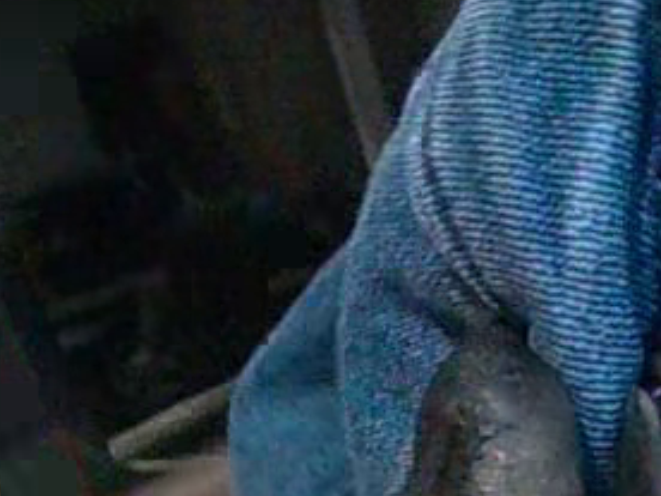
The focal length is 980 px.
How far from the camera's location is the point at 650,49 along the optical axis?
0.259 feet

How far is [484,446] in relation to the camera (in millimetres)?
68

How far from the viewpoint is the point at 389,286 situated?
0.107 meters

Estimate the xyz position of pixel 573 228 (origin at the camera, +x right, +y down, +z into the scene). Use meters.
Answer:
(0.020, -0.002, 0.080)

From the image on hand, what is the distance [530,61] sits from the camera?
8.4 centimetres

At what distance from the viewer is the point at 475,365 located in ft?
0.261

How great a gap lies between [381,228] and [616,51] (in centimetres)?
3.7

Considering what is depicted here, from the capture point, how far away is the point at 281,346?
0.162 m

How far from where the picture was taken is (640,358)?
0.258 feet

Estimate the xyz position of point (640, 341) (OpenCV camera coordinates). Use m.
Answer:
(0.026, 0.008, 0.079)

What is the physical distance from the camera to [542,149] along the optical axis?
0.083 meters

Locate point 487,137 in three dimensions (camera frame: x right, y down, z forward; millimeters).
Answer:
(14, -10, 87)

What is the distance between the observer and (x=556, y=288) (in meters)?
0.080
